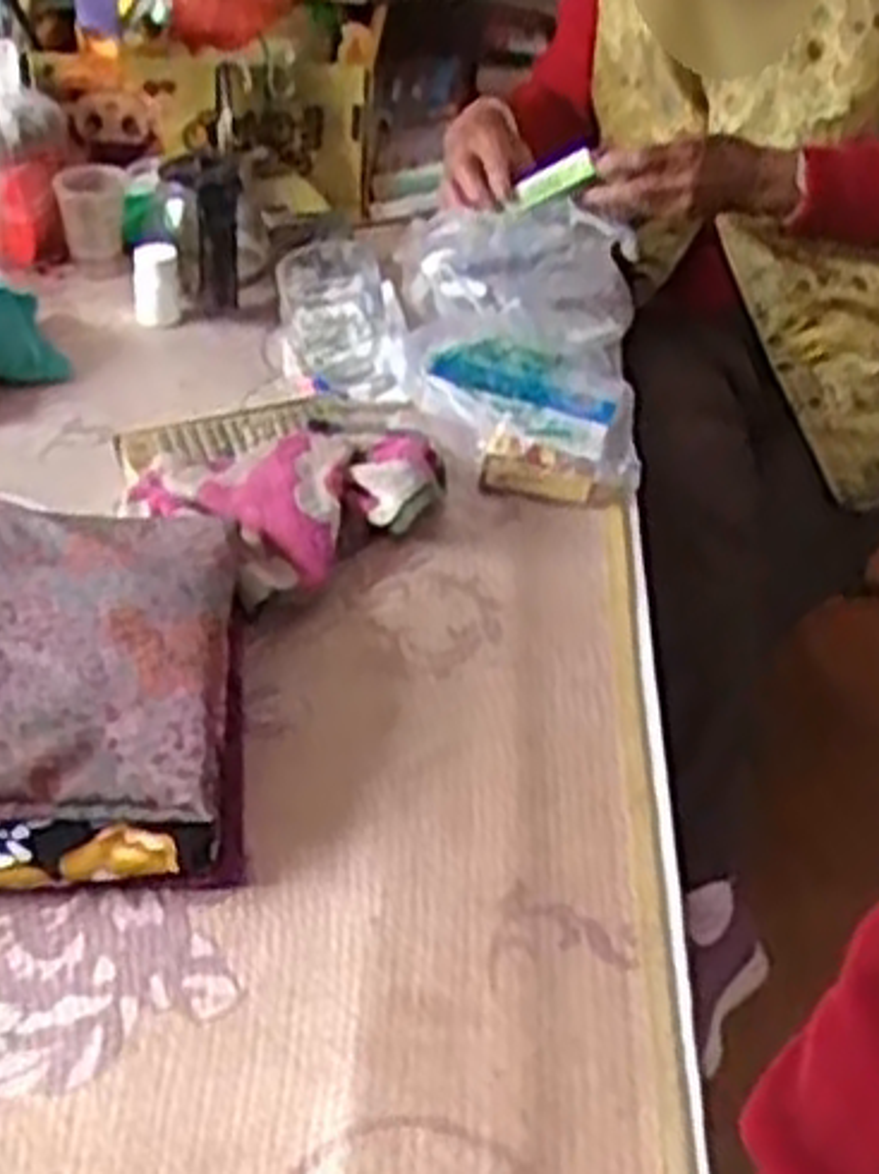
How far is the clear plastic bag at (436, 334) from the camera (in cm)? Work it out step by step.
Opposite edges: (281, 309), (634, 309)
Real size ≈ 27.7 cm
Size in pixels = 634 − 281 = 353 px
Focal length ≈ 1520 px
Depth = focal length × real size ÷ size in pixels = 1520 × 27.7 ÷ 353 = 119.3 cm
